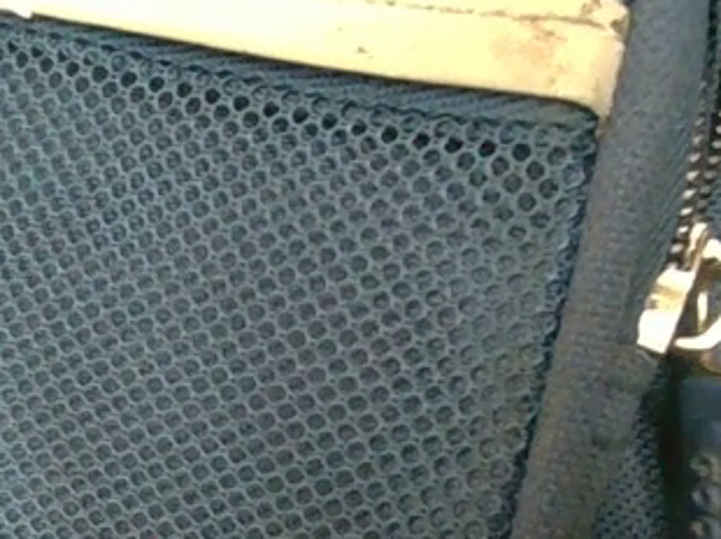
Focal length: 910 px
Range to the surface at (412, 458)?
Answer: 0.077 m
Give the depth of the surface at (205, 463) relative to the camera.
Answer: 0.092 m
From the viewpoint of this shot, is the surface at (594, 468) under 0.1 m away? (Y/N)
Answer: Y
Could you estimate how far the surface at (331, 477) is from the camera?
Answer: 0.078 m
Distance from the surface at (331, 477) to the surface at (117, 489)?
Answer: 0.032 m
